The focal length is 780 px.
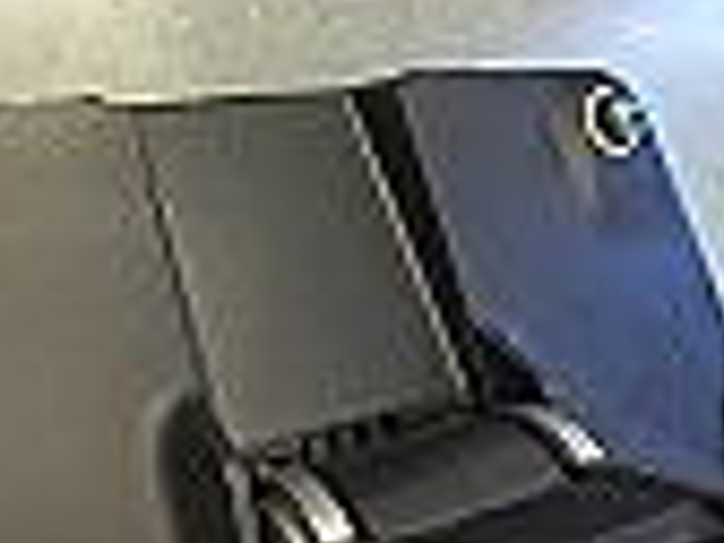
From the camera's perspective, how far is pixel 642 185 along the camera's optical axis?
25.24 inches

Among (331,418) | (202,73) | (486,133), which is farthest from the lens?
(202,73)

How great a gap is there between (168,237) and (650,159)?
391 millimetres

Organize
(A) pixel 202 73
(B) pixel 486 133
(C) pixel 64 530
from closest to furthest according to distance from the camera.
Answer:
(C) pixel 64 530, (B) pixel 486 133, (A) pixel 202 73

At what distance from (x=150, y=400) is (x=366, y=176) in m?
0.24

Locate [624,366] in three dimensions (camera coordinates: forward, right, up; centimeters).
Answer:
(58.5, 18.8, -6.9)

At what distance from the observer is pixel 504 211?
577mm

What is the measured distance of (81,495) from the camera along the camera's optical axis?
398 millimetres

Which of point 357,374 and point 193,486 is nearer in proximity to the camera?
point 193,486

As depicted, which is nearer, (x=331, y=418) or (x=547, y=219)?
(x=331, y=418)

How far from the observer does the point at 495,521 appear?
368mm

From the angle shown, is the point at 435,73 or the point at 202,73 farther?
the point at 202,73

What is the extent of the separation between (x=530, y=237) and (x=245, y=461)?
26.4 centimetres

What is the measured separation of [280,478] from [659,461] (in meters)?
0.31

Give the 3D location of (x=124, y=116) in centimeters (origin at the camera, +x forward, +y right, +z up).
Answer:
(47.0, -14.6, 9.6)

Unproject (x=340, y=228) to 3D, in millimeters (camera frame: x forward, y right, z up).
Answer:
(554, -16, 31)

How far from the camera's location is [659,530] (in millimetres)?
332

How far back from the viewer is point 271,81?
854mm

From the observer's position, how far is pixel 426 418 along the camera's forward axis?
522 mm

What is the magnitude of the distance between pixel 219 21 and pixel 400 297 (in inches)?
17.43

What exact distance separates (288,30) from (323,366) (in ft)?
1.62

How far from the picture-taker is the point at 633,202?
2.078ft

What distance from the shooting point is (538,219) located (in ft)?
1.93
